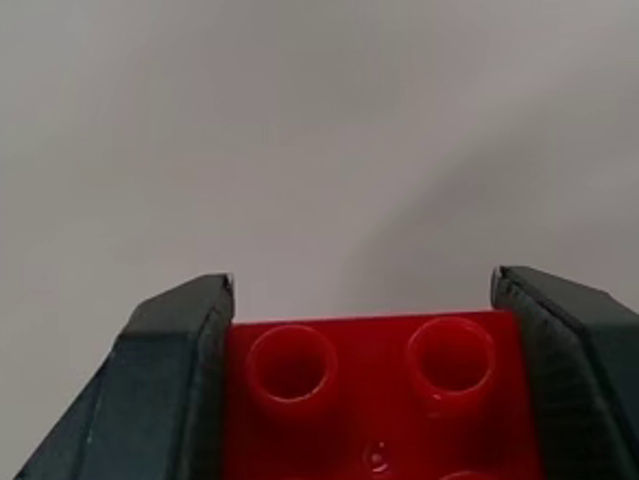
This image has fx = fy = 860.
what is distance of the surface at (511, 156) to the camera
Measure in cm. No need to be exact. The surface at (511, 156) sits about 16 cm away.
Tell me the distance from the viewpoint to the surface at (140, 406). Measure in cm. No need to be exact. It's 7 cm away.
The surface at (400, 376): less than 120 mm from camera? yes
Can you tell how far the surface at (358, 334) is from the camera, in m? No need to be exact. 0.09 m.
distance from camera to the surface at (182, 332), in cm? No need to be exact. Roughly 8 cm.
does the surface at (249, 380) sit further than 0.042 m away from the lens yes
